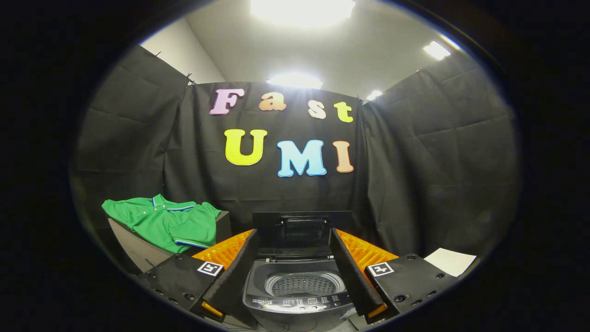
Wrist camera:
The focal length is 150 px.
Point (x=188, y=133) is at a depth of 89cm.
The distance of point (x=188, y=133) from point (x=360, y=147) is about 144cm.
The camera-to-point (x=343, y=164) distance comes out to 118cm.
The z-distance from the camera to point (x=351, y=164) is 120cm.
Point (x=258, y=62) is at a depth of 189cm.
